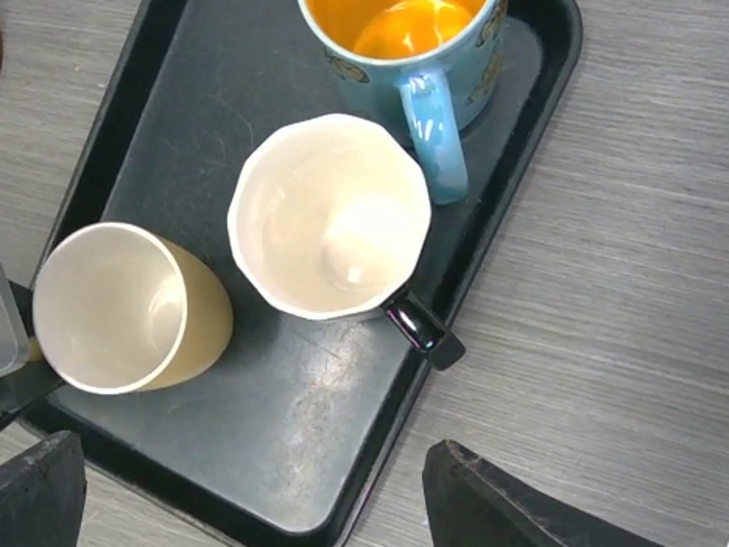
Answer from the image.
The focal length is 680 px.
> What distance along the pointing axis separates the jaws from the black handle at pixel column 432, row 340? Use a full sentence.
The gripper's remaining advance to be level with the black handle at pixel column 432, row 340 is 106 mm.
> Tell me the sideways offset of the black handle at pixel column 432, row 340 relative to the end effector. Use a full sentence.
The lateral move that lines the hand up with the black handle at pixel column 432, row 340 is 72 mm to the right.
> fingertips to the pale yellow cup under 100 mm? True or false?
false
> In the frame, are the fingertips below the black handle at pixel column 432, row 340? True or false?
True.
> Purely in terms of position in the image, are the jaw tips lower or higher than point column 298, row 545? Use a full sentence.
The jaw tips are higher in the image.
